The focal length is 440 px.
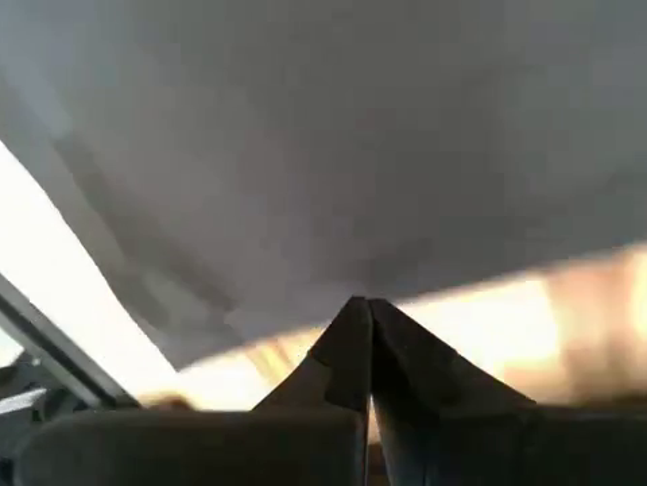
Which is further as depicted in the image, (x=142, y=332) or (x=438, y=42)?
(x=142, y=332)

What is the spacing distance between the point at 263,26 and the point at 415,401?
0.074m

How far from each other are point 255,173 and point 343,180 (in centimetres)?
2.1

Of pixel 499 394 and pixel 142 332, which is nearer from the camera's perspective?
pixel 499 394

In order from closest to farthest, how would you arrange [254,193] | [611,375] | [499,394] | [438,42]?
[499,394] → [438,42] → [254,193] → [611,375]

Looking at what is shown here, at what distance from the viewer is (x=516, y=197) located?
0.328 ft

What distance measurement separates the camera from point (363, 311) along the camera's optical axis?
95 mm

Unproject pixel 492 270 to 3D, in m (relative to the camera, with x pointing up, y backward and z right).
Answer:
(-0.007, -0.112, 0.044)

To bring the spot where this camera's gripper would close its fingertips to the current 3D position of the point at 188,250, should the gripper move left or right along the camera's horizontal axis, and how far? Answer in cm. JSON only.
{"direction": "left", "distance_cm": 4.9}

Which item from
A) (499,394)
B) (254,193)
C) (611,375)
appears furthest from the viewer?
(611,375)

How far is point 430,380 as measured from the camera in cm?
6.6

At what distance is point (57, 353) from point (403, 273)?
0.393ft

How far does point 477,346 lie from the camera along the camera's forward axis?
127mm

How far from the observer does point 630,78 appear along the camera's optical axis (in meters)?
0.084

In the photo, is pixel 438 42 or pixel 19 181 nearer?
pixel 438 42

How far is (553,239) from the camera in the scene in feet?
0.345

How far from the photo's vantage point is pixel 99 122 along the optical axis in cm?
10.0

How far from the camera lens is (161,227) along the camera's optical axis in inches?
4.53

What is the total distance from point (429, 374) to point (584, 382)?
0.303ft

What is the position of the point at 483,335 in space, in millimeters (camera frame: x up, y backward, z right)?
(-27, -125, 46)

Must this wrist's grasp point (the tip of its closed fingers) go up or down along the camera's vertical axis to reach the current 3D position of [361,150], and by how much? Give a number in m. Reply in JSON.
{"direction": "up", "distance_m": 0.040}

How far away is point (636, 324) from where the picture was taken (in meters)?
0.117

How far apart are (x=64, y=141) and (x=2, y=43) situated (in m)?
0.022

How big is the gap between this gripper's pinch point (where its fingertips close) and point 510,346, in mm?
47

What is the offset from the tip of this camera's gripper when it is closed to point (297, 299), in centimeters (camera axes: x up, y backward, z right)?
(0.4, -1.5, -2.0)

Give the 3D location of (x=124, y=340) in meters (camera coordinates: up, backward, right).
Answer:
(-0.031, -0.140, -0.064)
